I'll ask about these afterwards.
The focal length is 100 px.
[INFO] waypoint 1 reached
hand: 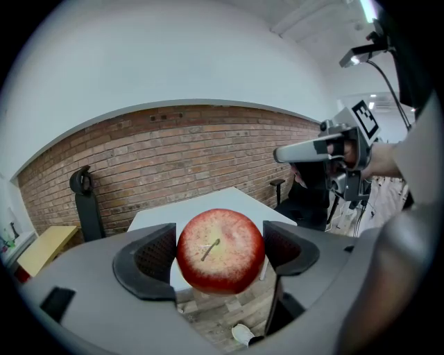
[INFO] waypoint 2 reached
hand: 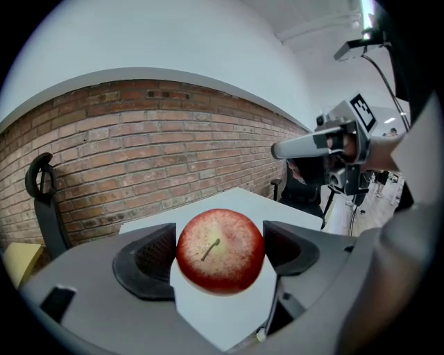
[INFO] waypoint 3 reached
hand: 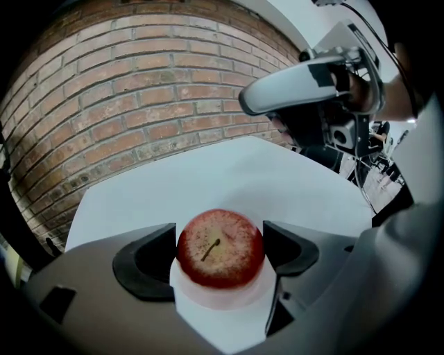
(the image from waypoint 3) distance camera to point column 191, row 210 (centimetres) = 20
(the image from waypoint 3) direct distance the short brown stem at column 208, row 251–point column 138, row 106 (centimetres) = 40
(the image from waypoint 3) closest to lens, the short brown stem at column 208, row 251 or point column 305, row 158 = short brown stem at column 208, row 251
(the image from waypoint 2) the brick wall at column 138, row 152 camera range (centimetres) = 41
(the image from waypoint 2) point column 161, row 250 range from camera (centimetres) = 7
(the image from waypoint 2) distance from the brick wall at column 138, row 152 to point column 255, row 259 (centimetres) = 57
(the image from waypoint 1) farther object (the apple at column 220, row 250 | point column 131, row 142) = point column 131, row 142
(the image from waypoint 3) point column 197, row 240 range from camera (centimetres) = 8
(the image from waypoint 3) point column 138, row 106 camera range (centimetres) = 24
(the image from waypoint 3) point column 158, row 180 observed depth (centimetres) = 27
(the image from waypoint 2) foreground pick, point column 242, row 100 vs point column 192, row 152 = point column 192, row 152
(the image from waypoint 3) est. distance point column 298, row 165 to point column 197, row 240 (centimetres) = 37
